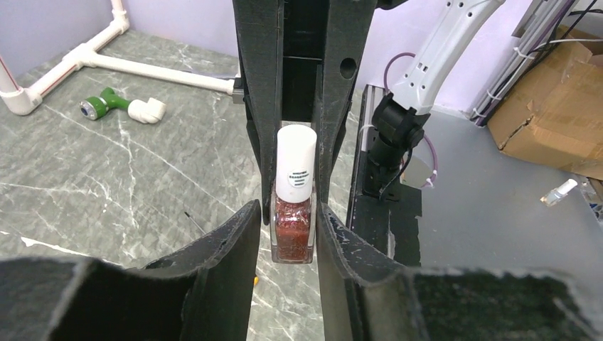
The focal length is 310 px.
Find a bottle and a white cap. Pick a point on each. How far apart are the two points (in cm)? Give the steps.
Bottle: at (294, 195), depth ≈ 13.1 cm
White cap: at (296, 136), depth ≈ 11.7 cm
Offset in the image plane ≈ 2.3 cm
Depth offset = 13.1 - 11.7 = 1.4 cm
Distance = sqrt(offset in the image plane^2 + depth offset^2) = sqrt(2.3^2 + 1.4^2) = 2.7 cm
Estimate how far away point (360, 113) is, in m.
0.735
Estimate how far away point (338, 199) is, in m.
0.542
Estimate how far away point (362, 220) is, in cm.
51.6
